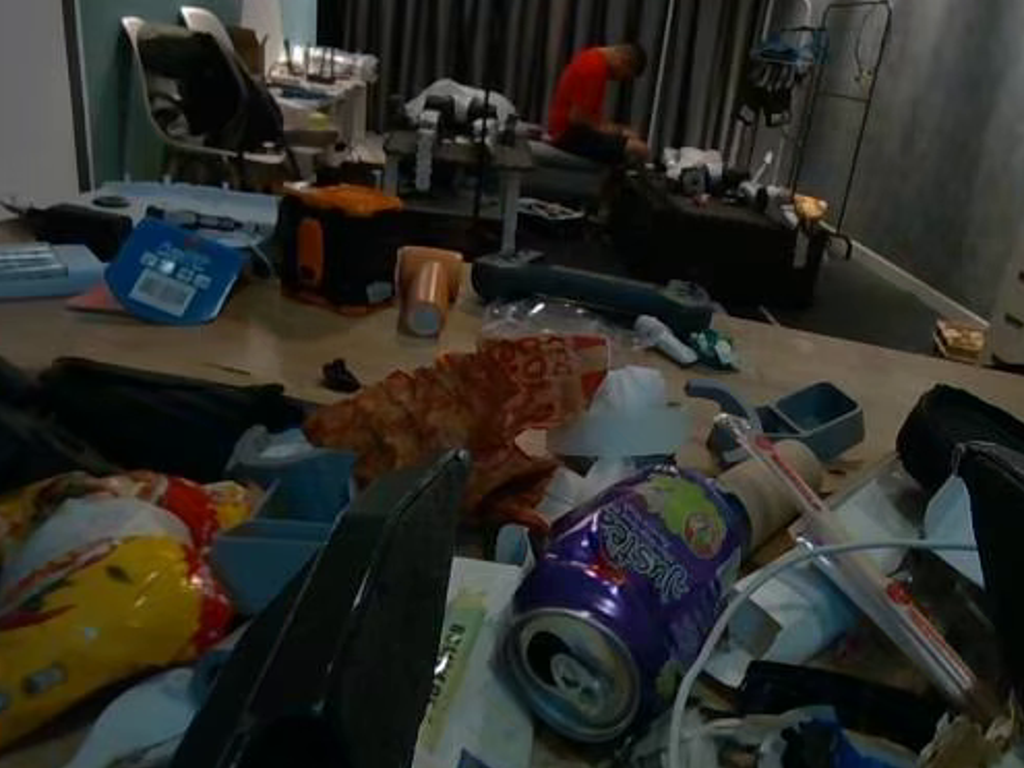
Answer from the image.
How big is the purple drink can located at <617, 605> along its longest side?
0.109 metres.

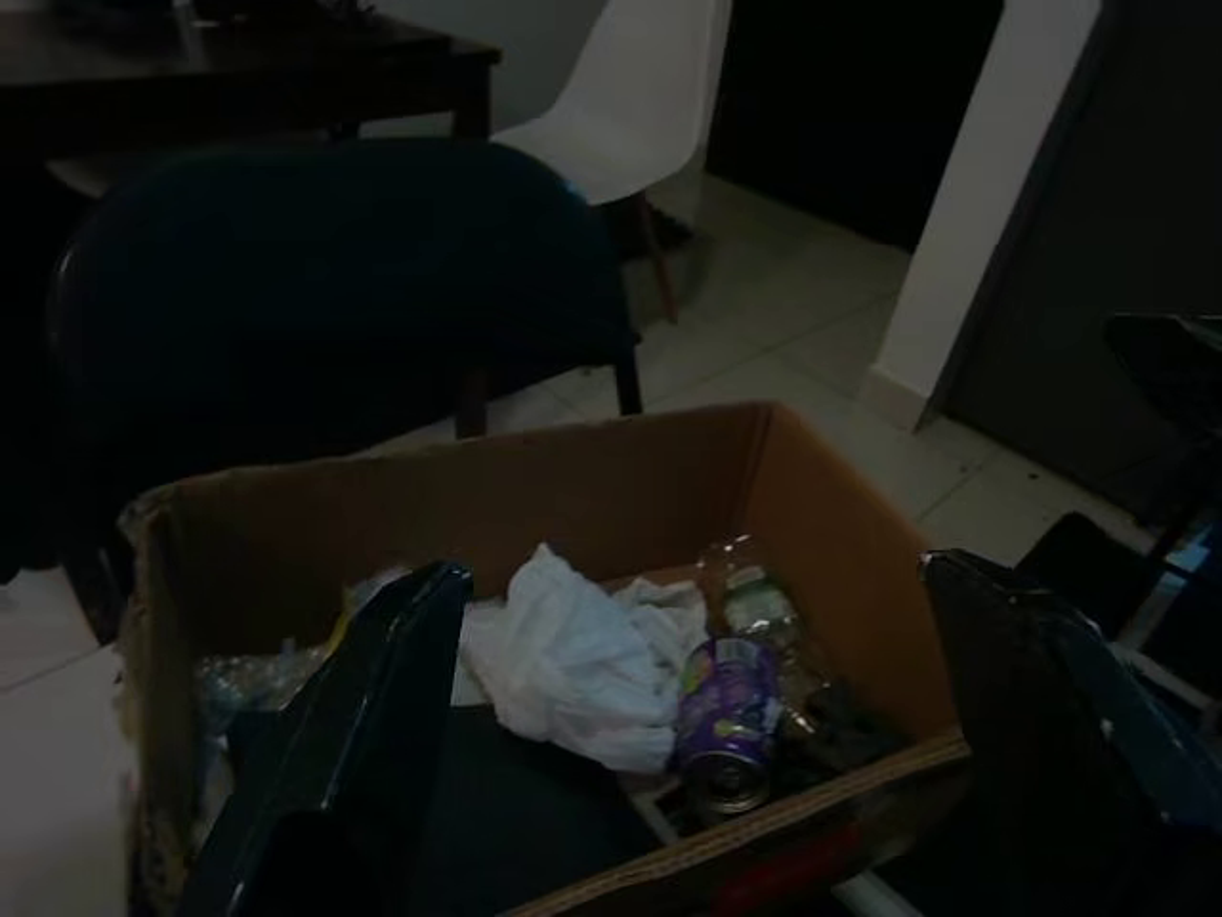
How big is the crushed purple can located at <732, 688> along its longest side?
0.113 metres.

